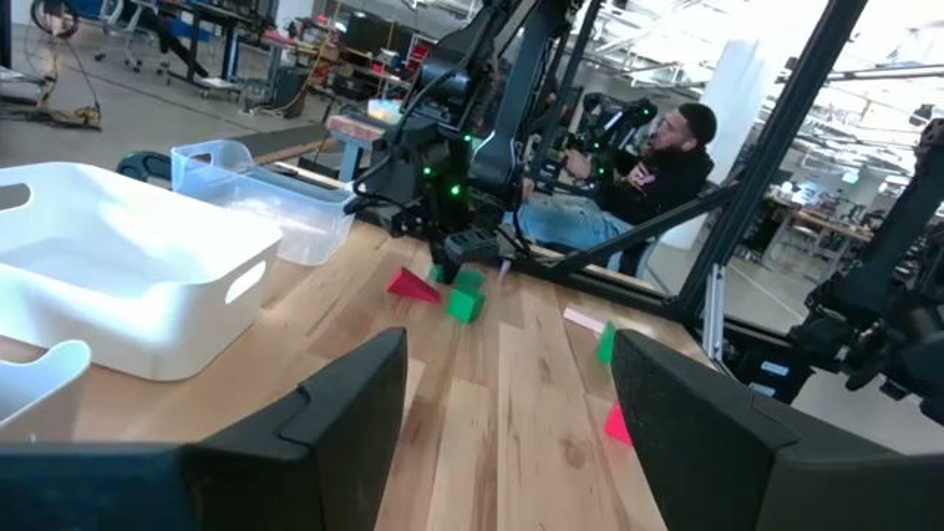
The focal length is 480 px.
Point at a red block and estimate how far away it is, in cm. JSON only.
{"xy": [407, 285], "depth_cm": 56.5}
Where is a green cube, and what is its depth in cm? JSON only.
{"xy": [466, 300], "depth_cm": 55.0}
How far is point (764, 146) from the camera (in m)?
0.679
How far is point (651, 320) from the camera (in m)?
0.754
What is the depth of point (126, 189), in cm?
40.9
